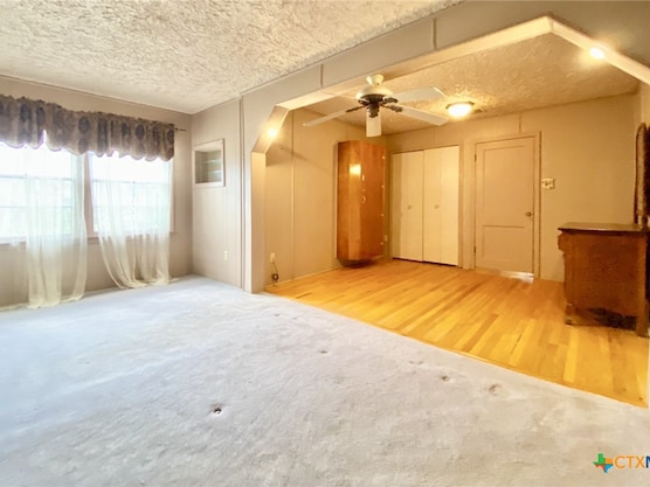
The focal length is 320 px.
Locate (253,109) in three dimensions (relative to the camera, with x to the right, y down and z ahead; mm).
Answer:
(-881, -1641, 3884)

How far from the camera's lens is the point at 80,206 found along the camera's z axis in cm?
372

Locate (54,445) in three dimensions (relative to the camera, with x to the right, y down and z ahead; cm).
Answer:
(-123, 92, 142)

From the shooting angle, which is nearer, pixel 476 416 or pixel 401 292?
pixel 476 416

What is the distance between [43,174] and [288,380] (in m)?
3.60

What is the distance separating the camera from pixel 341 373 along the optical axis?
2.10 m

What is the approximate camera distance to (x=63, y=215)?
3618mm

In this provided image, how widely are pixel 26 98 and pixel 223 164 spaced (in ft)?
6.93

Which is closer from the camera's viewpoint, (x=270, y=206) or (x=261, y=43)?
(x=261, y=43)

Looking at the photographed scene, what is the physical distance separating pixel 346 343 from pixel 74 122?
394 cm

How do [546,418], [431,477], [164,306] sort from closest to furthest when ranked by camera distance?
[431,477], [546,418], [164,306]

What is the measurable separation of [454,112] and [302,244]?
291 cm

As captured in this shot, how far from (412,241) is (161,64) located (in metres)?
4.92

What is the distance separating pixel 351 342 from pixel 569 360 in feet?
5.11

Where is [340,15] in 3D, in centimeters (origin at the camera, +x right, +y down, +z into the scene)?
(11, -167, 234)

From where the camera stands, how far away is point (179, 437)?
1.49 meters

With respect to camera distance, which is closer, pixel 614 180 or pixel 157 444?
pixel 157 444

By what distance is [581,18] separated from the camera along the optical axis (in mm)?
1757

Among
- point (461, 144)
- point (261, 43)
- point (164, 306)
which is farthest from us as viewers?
point (461, 144)

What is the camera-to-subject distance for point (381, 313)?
129 inches

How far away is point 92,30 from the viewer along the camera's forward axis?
2472 millimetres

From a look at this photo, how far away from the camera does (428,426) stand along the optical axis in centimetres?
160

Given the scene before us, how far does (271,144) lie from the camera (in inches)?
172
